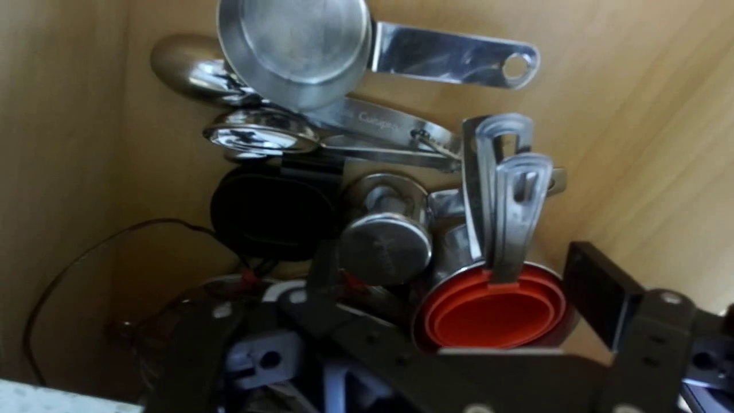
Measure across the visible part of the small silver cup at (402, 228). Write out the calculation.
Physical size ≈ 5.5 cm
Opposite edges: (399, 283), (405, 176)
Size in the image = √((405 - 399)² + (283 - 176)²) = 107 px
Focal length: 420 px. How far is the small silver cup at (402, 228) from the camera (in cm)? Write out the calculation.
Distance = focal length × physical size / size in the image = 420 × 5.5 / 107 = 21.6 cm
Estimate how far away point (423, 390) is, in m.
0.074
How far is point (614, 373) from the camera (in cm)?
7.8
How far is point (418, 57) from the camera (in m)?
0.155
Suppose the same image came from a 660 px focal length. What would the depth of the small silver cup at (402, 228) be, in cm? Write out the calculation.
Distance = focal length × physical size / size in the image = 660 × 5.5 / 107 = 33.9 cm
